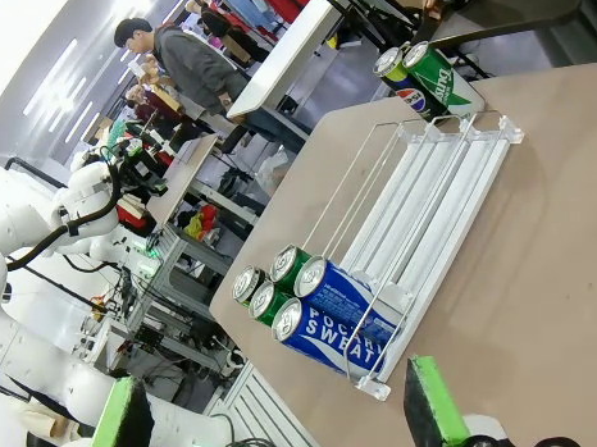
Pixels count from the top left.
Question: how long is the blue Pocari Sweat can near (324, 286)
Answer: 0.132 meters

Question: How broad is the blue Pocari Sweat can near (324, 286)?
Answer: 0.048 meters

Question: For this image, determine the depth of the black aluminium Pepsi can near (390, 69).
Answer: 0.648 meters

